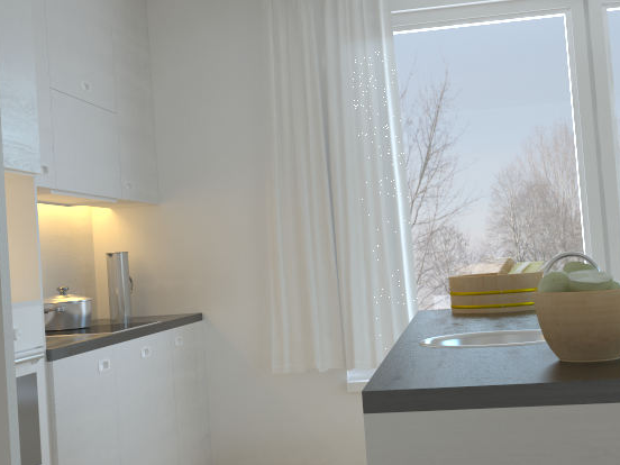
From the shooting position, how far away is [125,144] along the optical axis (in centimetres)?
490

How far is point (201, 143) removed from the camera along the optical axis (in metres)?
5.36

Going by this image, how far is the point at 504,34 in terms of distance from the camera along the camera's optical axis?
5223mm

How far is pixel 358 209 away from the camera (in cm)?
514

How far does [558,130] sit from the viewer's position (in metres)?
5.17

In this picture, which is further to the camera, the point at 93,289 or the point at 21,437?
the point at 93,289

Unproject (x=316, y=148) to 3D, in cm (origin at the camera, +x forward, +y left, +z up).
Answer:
(520, -3, 44)

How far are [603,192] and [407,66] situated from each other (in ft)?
3.97

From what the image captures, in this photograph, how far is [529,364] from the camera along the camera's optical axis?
6.60 ft

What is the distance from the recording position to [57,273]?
4.93 metres

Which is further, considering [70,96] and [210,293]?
[210,293]

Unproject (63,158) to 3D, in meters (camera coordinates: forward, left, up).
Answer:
(4.10, 1.03, 0.31)

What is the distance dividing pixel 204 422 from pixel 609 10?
9.84 feet

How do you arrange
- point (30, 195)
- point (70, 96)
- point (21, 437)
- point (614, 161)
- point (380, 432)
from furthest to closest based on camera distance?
point (614, 161) > point (70, 96) > point (30, 195) > point (21, 437) > point (380, 432)

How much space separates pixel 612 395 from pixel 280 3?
12.8ft

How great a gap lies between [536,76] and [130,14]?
7.01 ft

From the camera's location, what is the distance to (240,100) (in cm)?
533

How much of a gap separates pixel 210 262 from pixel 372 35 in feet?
4.85

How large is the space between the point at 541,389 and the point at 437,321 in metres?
1.68

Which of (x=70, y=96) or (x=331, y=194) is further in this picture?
(x=331, y=194)

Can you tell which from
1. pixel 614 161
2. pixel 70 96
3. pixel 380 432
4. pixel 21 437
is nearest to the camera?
pixel 380 432

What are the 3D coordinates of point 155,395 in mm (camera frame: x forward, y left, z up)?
(4449, 693, -732)

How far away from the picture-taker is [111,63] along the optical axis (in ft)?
15.7
